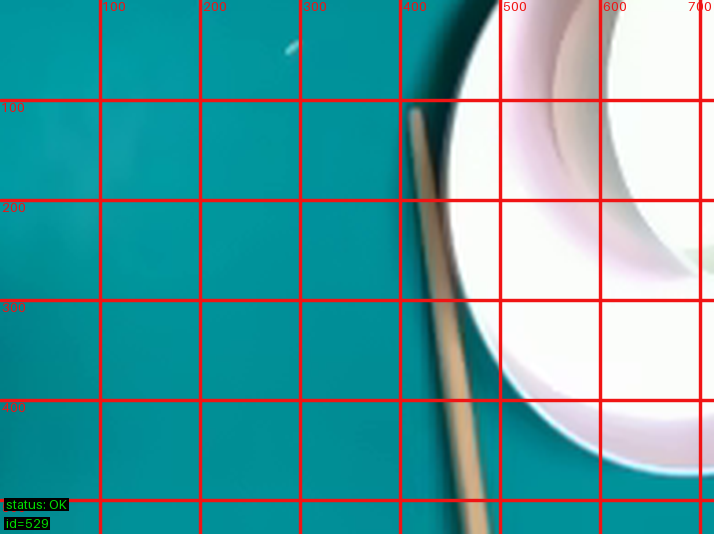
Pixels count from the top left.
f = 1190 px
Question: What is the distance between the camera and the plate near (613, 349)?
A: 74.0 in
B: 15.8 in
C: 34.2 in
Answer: B

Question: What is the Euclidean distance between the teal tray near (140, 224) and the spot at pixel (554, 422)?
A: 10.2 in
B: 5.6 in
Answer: B

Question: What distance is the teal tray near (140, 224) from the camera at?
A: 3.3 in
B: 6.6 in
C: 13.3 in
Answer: C

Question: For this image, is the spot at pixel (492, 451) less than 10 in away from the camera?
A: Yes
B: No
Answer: B

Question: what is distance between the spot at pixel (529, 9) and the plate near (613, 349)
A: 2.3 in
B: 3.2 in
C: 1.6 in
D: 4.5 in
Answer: D

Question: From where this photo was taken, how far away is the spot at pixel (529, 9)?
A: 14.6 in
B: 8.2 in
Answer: A

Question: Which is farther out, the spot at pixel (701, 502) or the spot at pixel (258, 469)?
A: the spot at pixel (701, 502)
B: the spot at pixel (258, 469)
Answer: A

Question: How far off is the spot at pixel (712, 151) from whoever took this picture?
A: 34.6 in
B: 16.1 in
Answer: B

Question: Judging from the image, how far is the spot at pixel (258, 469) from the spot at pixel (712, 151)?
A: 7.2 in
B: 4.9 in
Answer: A

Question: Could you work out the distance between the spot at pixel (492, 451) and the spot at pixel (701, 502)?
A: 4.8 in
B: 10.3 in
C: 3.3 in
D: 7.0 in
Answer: C

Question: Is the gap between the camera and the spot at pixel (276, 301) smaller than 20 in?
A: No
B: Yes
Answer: B

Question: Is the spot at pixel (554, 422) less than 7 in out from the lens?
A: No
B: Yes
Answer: A

